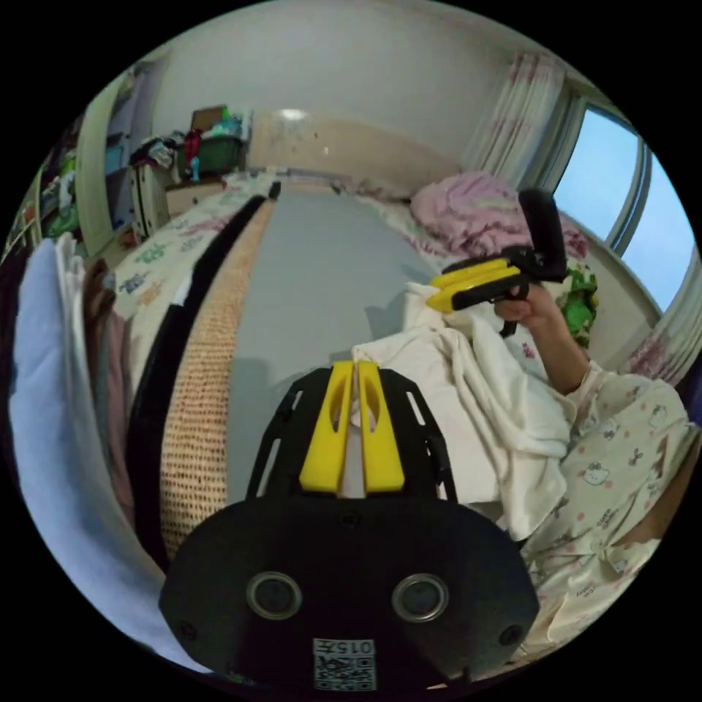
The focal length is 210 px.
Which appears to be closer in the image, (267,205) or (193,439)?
(193,439)

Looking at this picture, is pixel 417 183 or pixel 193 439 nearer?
pixel 193 439

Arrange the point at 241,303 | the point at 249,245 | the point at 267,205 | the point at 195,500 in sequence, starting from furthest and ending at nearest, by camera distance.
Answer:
the point at 267,205 → the point at 249,245 → the point at 241,303 → the point at 195,500

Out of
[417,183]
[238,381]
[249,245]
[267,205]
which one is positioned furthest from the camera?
[417,183]

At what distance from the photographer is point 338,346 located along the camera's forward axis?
0.381 meters

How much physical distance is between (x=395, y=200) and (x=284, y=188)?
1.176 metres

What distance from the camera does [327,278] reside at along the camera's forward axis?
0.509 meters

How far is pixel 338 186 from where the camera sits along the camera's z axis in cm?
162.0

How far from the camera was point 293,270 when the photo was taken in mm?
496

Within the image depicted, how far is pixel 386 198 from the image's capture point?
67.97 inches

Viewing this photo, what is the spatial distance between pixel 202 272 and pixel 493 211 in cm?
172.4

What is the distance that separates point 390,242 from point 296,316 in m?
0.650

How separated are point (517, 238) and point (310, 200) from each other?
4.510ft

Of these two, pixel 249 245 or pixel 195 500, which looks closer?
pixel 195 500

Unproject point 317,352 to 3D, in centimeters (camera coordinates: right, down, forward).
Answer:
(-6.3, -1.2, 36.2)

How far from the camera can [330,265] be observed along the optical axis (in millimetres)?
553

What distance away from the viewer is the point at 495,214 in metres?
1.009

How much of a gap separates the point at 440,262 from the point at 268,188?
1489 mm

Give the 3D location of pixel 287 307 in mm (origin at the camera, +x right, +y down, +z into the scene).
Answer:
(-137, -107, 411)

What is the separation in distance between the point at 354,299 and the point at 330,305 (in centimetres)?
6.8

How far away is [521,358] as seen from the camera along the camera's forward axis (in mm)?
583

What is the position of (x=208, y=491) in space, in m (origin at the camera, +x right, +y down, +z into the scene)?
(-0.182, 0.166, 0.189)

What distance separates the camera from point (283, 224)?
0.729 meters
